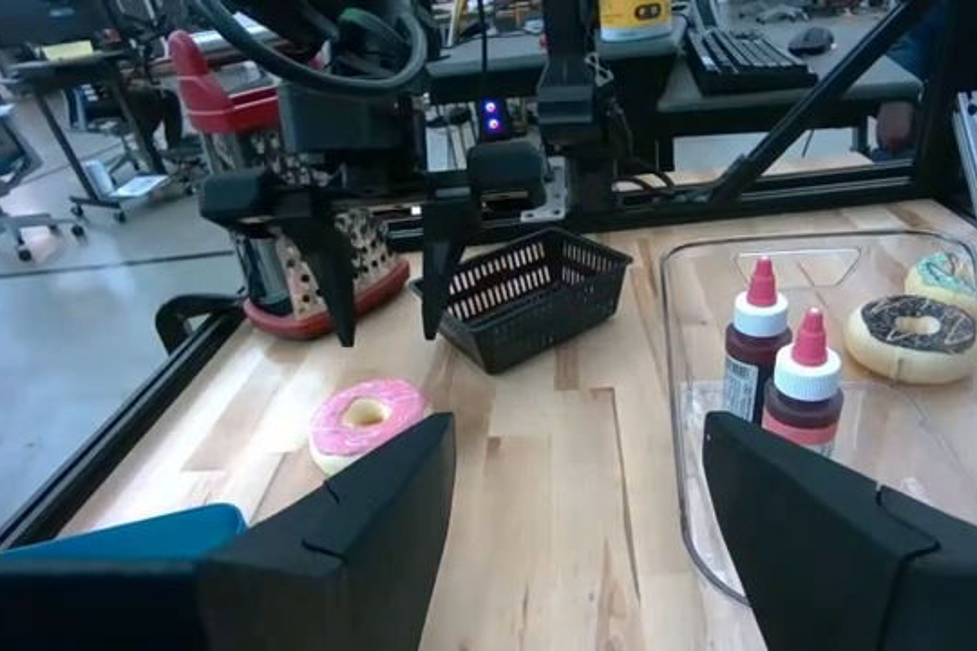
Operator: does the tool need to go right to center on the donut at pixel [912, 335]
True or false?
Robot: true
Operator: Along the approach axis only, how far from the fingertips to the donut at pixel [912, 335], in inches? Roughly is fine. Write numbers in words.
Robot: ten inches
